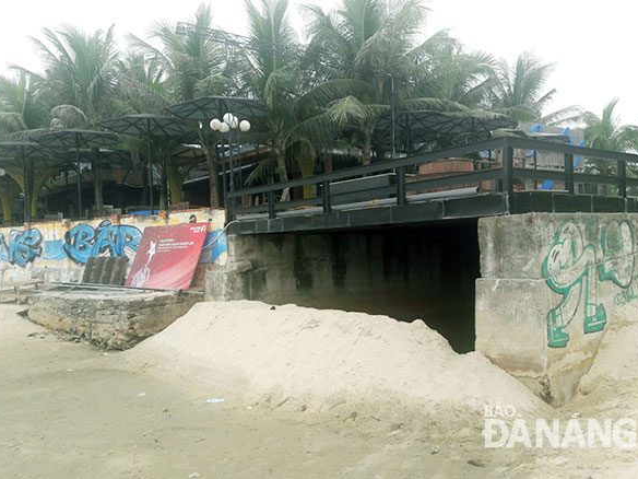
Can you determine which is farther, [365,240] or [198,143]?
[198,143]

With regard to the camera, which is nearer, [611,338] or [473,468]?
[473,468]

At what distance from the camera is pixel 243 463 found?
4998mm

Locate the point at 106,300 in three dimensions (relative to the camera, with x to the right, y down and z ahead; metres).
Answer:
(-4.52, 1.29, 10.63)

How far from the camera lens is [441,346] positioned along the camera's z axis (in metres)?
6.54

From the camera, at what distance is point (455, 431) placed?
5169 millimetres

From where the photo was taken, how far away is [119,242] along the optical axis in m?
14.8

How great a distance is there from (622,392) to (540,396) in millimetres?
1054

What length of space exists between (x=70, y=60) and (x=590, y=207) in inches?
953

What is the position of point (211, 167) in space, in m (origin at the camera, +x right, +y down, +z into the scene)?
(-4.33, -2.88, 20.07)

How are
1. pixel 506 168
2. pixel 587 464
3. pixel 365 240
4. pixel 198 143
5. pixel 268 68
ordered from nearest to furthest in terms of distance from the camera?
pixel 587 464, pixel 506 168, pixel 365 240, pixel 268 68, pixel 198 143

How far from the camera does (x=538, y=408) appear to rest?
17.9 ft

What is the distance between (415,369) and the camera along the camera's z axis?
608cm

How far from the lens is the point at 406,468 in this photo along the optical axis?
4.60 m

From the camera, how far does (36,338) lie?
11464 mm

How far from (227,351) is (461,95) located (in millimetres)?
17565

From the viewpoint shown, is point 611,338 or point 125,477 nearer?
point 125,477

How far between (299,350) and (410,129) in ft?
41.0

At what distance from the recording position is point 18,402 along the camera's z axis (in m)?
7.30

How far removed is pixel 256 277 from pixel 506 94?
20.3 m

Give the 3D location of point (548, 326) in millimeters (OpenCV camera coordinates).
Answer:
(2633, 995, 5679)

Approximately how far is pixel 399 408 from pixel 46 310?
10024 millimetres

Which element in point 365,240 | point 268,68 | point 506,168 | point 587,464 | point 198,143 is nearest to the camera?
point 587,464
